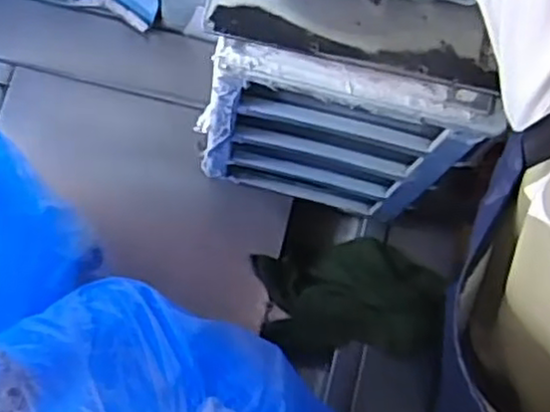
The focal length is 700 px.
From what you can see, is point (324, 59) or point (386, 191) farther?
point (386, 191)

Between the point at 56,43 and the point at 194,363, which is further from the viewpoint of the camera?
the point at 56,43

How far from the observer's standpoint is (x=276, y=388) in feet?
1.242

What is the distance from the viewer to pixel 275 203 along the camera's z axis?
2.416 feet

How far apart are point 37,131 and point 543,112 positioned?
0.587 meters

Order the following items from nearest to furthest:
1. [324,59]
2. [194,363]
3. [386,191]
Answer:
[194,363]
[324,59]
[386,191]

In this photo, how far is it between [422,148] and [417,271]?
21.0 centimetres

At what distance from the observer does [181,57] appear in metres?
0.782

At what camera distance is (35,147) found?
0.732 m

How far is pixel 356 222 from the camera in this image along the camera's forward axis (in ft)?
2.549

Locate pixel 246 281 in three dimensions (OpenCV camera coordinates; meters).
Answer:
(-0.030, 0.079, 0.729)

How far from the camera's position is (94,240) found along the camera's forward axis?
24.58 inches

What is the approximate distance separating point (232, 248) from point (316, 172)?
0.126m

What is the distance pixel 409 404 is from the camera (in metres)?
0.701

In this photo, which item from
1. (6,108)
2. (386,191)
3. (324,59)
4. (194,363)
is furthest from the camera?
(6,108)

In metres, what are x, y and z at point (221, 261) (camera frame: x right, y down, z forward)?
(-0.056, 0.058, 0.733)

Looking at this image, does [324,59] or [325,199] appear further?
[325,199]

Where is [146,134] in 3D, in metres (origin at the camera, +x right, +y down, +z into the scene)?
(-0.139, -0.077, 0.754)

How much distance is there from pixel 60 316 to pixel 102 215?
0.417 m

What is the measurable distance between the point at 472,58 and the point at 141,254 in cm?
38.4

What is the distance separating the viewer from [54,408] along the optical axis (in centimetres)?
28.4

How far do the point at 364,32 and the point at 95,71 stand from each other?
36.7 cm

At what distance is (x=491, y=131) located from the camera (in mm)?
510
